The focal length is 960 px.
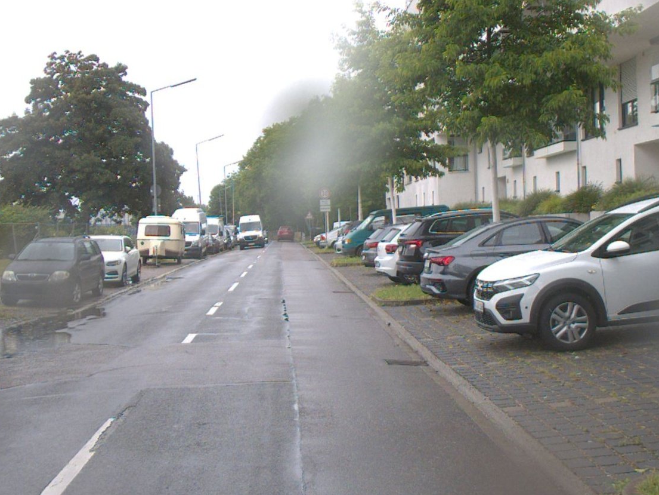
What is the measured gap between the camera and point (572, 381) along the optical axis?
9267 millimetres

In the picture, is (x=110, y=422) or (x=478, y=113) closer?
(x=110, y=422)

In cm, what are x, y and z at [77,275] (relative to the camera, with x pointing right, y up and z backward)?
(-578, -61, -2191)

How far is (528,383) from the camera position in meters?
9.44

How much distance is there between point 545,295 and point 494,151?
709cm

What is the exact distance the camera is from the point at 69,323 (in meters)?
21.6

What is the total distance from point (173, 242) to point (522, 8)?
2943 centimetres

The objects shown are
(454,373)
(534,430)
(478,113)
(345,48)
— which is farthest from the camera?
(345,48)

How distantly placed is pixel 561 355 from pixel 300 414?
415 cm

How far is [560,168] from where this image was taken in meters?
43.5

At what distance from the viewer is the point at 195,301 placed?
22.5 metres

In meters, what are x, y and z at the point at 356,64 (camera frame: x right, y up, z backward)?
(1.02, 6.53, -35.90)

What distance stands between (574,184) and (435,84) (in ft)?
81.7

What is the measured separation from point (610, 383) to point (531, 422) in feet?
5.69

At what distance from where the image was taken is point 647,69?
32832mm

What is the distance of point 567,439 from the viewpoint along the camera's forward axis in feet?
23.4

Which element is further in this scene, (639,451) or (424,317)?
(424,317)

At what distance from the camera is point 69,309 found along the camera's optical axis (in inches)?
865

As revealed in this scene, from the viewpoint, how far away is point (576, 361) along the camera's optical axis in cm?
1066

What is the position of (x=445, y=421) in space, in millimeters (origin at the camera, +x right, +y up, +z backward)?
(952, -1358, -7953)

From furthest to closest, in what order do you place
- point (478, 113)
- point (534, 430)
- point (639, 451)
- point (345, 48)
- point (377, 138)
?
point (345, 48), point (377, 138), point (478, 113), point (534, 430), point (639, 451)

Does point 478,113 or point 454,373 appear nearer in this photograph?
point 454,373

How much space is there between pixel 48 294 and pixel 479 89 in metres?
10.5
